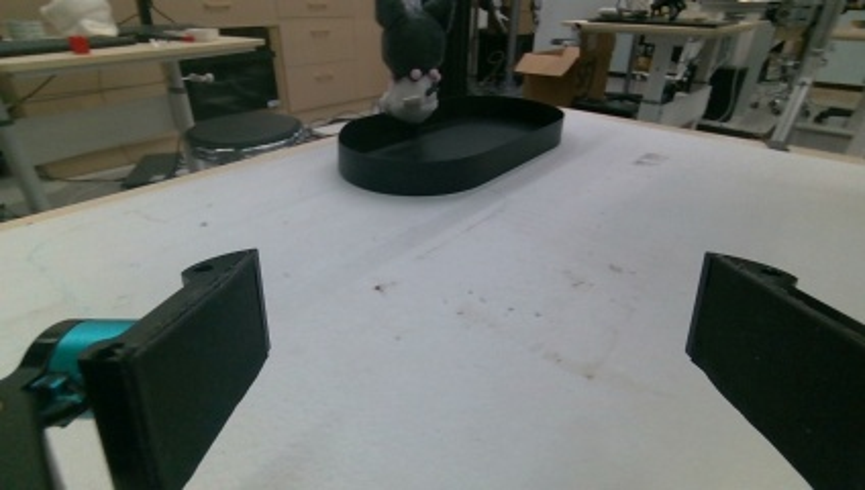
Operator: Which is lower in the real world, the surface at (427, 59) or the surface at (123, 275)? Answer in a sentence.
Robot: The surface at (123, 275) is lower.
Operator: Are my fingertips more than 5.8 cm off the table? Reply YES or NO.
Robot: YES
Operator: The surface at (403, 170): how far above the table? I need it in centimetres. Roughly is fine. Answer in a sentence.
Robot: Its height is 2 cm.
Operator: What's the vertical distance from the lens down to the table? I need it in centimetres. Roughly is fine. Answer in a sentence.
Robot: It's 15 cm up.
